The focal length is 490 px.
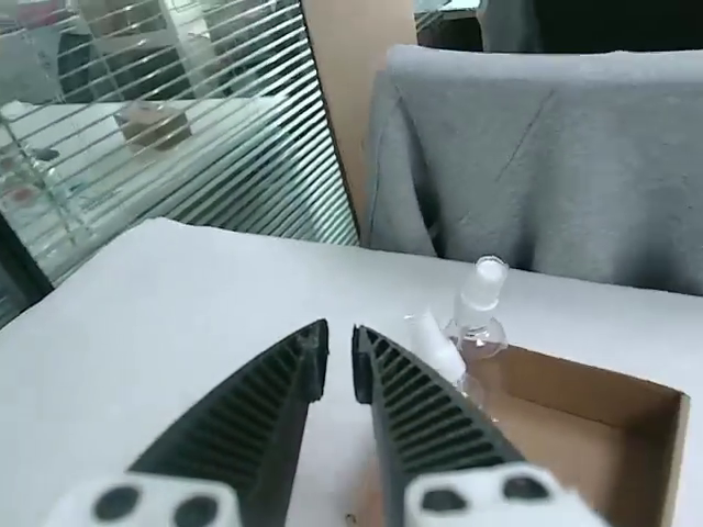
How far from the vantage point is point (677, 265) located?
41.5 centimetres

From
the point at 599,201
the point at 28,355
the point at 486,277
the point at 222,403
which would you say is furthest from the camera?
the point at 28,355

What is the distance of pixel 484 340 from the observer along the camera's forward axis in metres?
0.313

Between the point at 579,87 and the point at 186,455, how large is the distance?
37.1cm

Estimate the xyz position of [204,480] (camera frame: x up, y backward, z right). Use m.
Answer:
(-0.034, -0.078, -0.024)

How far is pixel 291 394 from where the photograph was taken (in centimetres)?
10.5

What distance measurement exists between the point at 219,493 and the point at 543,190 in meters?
0.402

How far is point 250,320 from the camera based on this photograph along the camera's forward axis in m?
0.498

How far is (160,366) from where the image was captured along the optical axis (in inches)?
18.57

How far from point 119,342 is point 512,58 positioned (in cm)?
45.5

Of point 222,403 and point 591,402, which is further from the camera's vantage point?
point 591,402

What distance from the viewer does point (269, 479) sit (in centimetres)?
8.8

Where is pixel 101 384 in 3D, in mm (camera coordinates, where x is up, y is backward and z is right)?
(-114, -468, -244)

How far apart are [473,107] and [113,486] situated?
1.302 feet

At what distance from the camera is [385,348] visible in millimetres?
122

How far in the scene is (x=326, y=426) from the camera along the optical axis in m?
0.385

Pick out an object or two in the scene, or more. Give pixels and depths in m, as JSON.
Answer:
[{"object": "standing bottle", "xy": [480, 323], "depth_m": 0.303}]

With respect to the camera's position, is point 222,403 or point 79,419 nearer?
point 222,403
